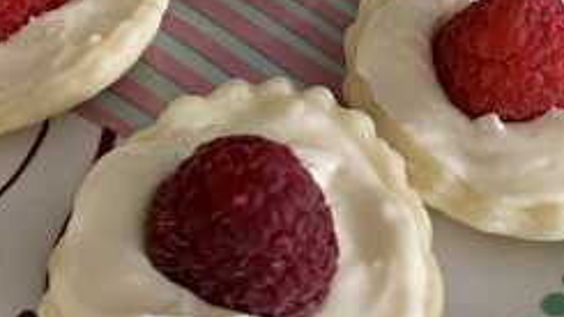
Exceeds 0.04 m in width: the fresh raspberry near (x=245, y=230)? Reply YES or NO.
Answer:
NO
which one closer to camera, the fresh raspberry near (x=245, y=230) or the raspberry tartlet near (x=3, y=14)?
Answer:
the fresh raspberry
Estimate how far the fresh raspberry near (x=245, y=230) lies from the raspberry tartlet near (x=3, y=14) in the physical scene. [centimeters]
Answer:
6.0 cm
